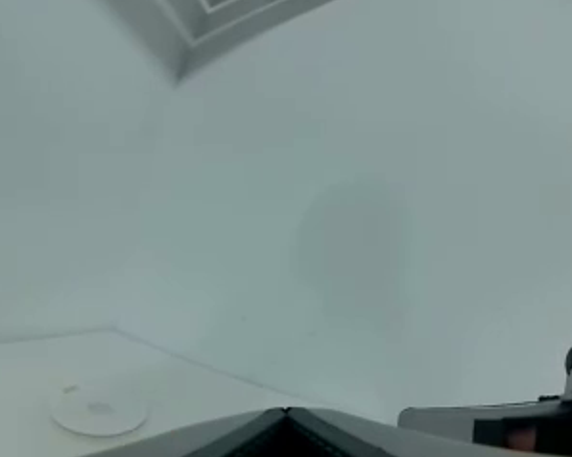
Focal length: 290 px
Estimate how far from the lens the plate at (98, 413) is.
339 millimetres
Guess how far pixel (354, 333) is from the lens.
627 millimetres
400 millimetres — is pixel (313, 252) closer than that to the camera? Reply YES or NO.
NO
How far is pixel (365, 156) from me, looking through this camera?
717 millimetres
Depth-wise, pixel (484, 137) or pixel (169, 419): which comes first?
pixel (169, 419)
